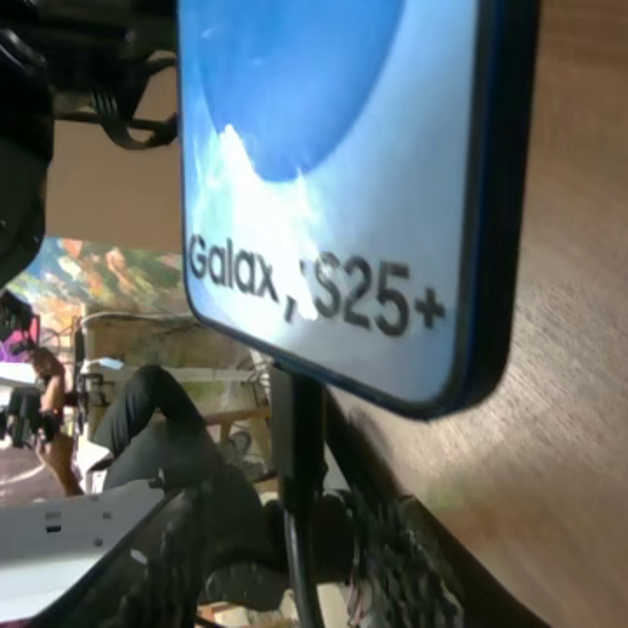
Q1. Q: in the end effector's frame, how should the end effector translate to align with the phone at (354, 96)?
A1. right by 8 millimetres, up by 66 millimetres

